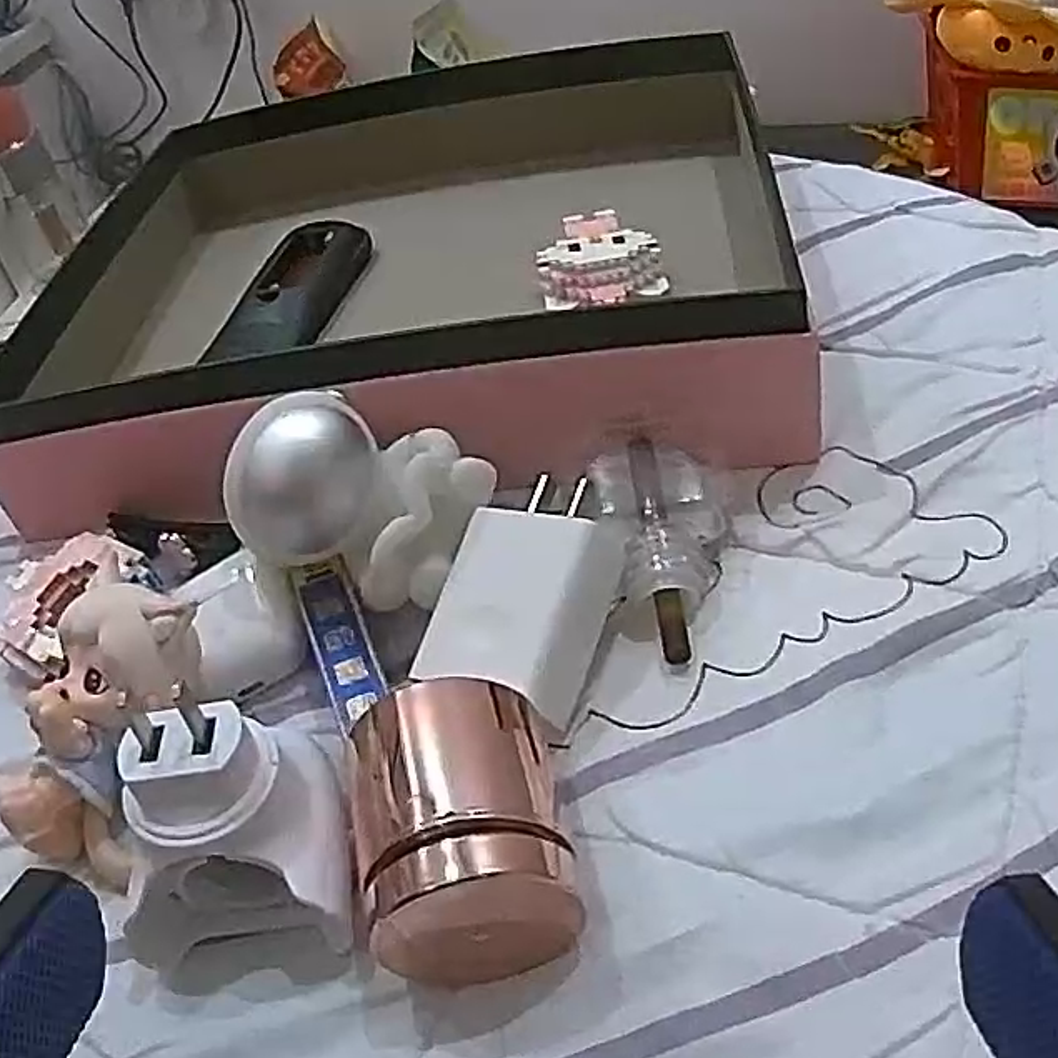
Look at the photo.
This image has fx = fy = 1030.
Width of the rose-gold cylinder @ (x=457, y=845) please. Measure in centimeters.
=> Maybe 4.1 cm.
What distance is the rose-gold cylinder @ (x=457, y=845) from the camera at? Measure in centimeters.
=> 19.5 cm.
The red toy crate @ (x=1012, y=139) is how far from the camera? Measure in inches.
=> 35.0 in, roughly.
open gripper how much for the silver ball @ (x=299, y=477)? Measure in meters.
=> Around 0.042 m, I'd say.
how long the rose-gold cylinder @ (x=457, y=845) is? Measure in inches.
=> Maybe 2.6 in.
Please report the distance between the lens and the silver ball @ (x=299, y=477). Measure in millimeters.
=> I'd say 261 mm.
